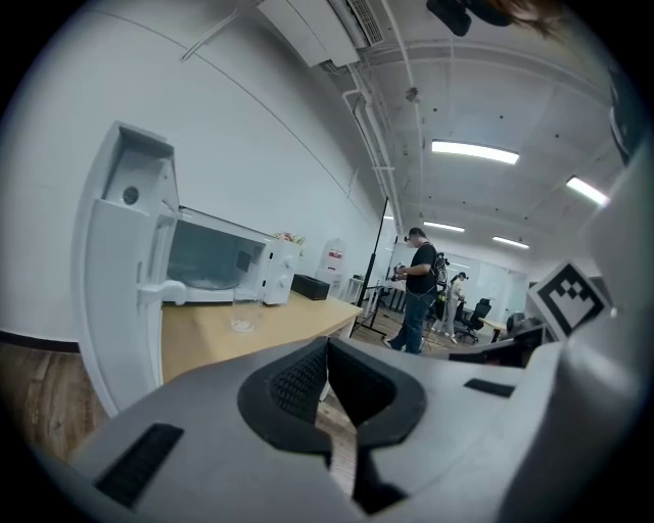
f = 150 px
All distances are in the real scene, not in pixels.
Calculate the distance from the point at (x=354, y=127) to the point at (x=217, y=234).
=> 300.7 cm
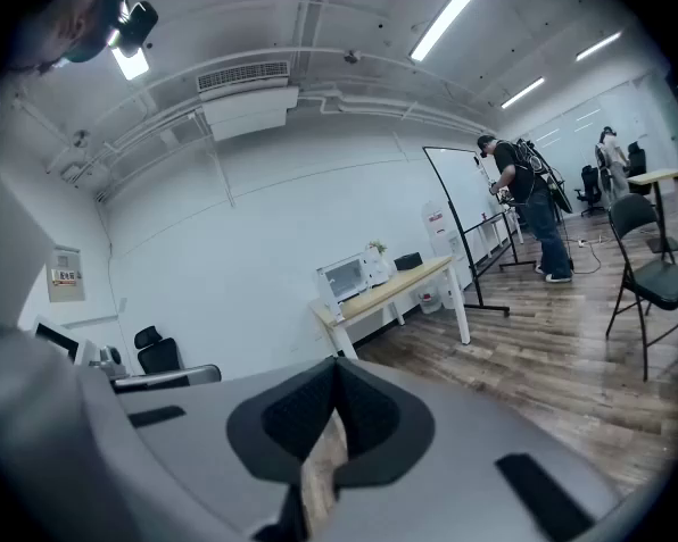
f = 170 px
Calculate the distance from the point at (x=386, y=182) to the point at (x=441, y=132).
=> 258.2 cm
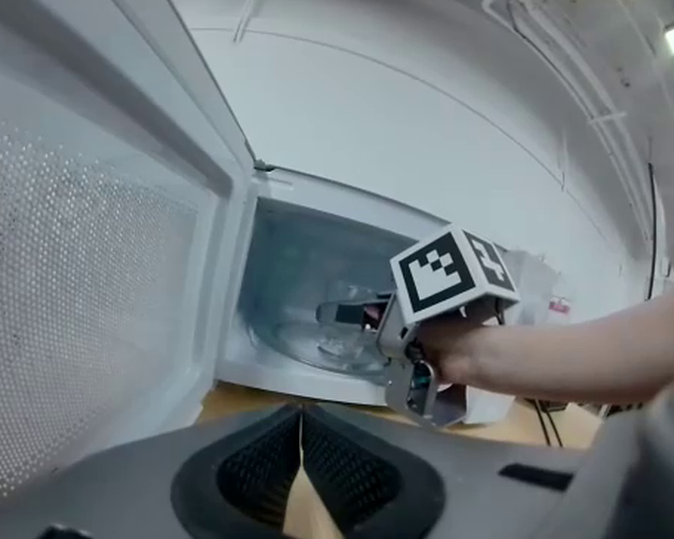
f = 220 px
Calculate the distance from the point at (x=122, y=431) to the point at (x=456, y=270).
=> 24.2 cm
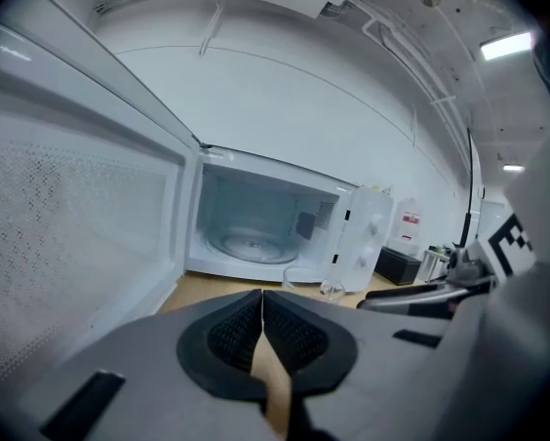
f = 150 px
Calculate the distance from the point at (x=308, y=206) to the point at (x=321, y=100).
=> 124.5 cm
